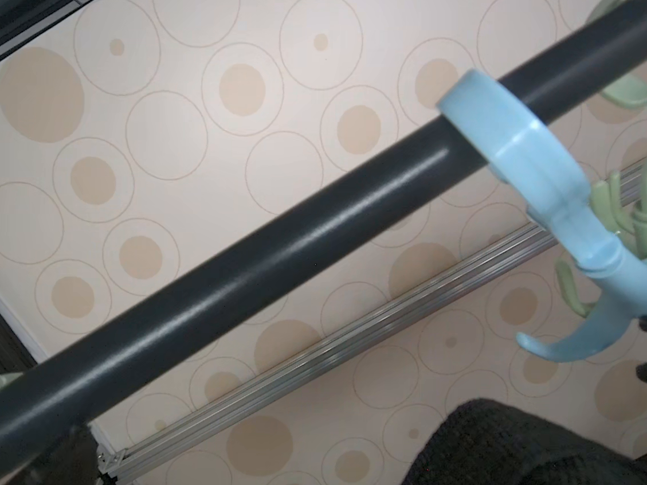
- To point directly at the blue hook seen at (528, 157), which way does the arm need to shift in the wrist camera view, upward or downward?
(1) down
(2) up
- (2)
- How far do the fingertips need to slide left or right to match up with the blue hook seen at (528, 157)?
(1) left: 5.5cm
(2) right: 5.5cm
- (2)
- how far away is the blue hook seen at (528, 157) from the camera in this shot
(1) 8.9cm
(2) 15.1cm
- (1)
